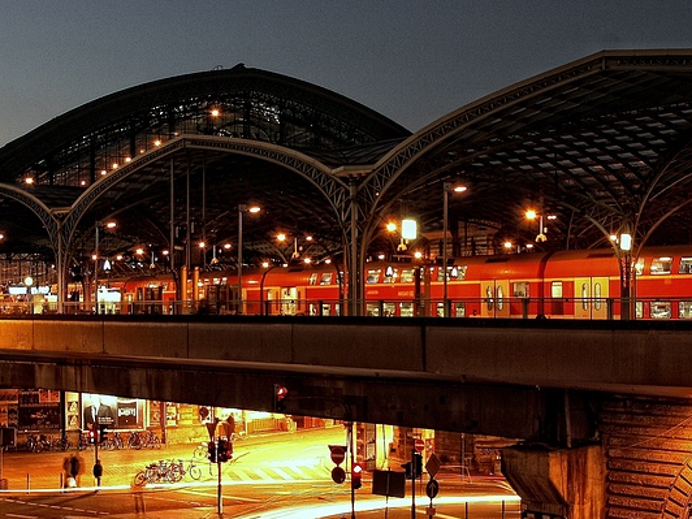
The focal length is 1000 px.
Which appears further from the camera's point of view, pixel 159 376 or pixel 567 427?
pixel 159 376

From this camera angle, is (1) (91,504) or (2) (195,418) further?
(2) (195,418)

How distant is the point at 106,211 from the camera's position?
72.1 meters

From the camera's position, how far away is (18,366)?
5233 centimetres

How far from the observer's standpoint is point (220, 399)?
3886 cm

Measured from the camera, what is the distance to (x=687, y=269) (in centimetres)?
4127

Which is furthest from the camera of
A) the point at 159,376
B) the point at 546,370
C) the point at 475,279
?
the point at 475,279

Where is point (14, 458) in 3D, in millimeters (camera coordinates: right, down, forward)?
(-18030, 10893, 55767)

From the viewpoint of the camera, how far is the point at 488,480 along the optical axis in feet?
159

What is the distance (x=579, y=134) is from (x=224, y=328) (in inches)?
930

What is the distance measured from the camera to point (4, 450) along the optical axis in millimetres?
58721

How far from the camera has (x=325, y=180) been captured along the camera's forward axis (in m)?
46.0

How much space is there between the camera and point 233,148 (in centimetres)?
5082

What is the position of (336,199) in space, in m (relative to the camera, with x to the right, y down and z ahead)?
(-0.42, -2.71, 45.50)

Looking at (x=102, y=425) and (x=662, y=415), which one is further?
(x=102, y=425)

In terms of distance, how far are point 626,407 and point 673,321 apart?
17.4ft

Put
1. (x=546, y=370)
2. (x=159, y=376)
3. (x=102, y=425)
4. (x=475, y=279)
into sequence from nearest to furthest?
(x=546, y=370) < (x=159, y=376) < (x=475, y=279) < (x=102, y=425)

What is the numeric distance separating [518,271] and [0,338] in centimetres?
2467

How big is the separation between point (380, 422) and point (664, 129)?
80.9 ft

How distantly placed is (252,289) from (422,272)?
63.9 feet

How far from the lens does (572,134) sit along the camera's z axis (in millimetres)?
49737

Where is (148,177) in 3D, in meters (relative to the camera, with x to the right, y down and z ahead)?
(-11.98, -5.00, 62.12)

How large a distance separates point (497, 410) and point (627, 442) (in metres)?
4.05
